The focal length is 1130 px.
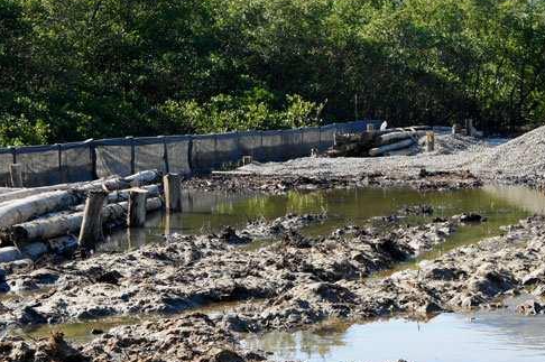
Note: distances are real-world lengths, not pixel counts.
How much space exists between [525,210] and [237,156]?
14297 mm

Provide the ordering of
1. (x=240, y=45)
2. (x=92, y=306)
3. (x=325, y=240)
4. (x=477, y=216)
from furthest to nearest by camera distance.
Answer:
(x=240, y=45) → (x=477, y=216) → (x=325, y=240) → (x=92, y=306)

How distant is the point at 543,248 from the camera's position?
1805 centimetres

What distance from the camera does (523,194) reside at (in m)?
29.9

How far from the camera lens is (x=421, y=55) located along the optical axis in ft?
204

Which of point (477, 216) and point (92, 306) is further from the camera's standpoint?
point (477, 216)

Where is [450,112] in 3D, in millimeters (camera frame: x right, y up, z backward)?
(9769, 3760, -63385)

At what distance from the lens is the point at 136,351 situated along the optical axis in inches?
438

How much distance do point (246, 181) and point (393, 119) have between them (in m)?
29.3

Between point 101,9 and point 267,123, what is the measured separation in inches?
363

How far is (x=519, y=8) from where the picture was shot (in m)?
71.2

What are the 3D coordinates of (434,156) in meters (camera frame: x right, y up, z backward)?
(5.74, 0.87, -40.76)

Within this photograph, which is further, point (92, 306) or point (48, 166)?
point (48, 166)

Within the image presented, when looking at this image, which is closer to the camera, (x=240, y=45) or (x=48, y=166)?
(x=48, y=166)

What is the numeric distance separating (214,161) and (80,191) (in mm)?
13798

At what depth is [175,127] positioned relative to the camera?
46635 mm

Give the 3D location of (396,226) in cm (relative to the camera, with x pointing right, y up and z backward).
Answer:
(242, -90, -2237)

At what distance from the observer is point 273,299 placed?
13996 mm

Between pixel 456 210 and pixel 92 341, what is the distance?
15.4 m

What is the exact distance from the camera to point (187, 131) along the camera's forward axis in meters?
46.5

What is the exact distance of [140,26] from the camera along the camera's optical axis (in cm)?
5237

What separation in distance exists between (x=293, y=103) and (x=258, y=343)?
40.6m

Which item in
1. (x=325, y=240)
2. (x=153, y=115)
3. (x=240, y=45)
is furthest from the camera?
(x=240, y=45)
